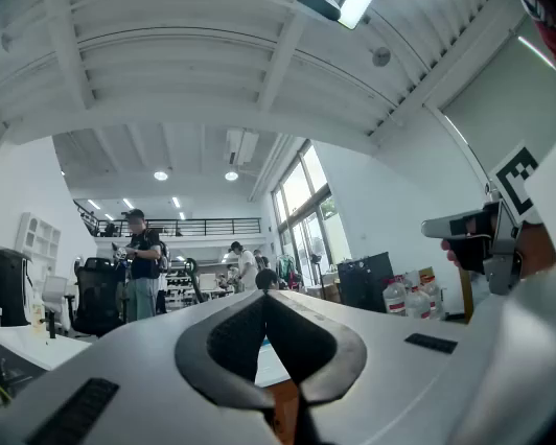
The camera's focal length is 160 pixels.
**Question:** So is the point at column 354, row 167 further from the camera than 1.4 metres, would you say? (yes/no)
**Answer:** yes

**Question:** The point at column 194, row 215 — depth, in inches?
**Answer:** roughly 263.1 inches

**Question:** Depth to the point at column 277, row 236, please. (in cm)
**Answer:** roughly 683.1 centimetres

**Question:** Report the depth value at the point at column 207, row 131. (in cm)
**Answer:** roughly 495.4 centimetres

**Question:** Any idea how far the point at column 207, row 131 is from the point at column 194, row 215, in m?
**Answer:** roughly 3.775 metres

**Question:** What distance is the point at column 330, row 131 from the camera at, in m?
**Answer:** roughly 1.878 metres

